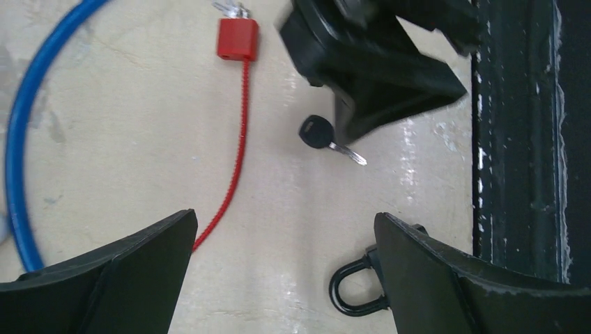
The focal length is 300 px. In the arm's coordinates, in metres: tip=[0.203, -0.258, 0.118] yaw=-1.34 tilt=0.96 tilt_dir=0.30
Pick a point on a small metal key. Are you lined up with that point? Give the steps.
Small metal key: at (316, 130)
Spot straight below the gripper: (301, 213)
Gap right in the picture ≈ 0.012 m
Gap up in the picture ≈ 0.070 m
Picture right, in the arm's axes = (cos(yaw), sin(yaw)) = (cos(-1.34), sin(-1.34)) = (0.229, -0.973)
Picture up, in the arm's axes = (-sin(yaw), cos(yaw)) = (0.973, 0.229)
Move = gap right · picture right + gap up · picture up = 0.012 · (0.229, -0.973) + 0.070 · (0.973, 0.229) = (0.071, 0.004) m
New position = tip + move = (0.203, -0.258) + (0.071, 0.004) = (0.274, -0.254) m
Distance to move = √(0.071² + 0.004²) = 0.071 m
Lined up (within 0.02 m)? 0.071 ≥ 0.02, so no
